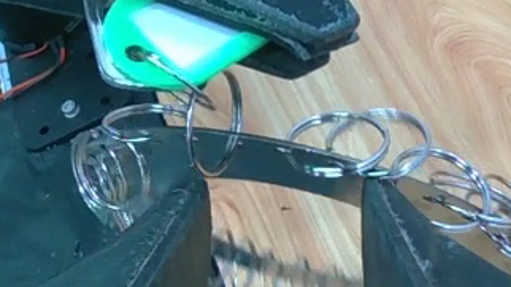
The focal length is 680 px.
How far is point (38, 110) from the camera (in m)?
0.411
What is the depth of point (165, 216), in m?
0.117
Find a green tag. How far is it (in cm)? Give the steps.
Location: (192, 43)
Edge pixels: (103, 24), (224, 68)
Size in the image = √((224 − 103)² + (68 − 24)²) = 129 px
Real size ≈ 2.4 cm
Depth = focal length × real size ÷ size in the image = 680 × 2.4 ÷ 129 = 12.7 cm
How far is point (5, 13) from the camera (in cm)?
39.6
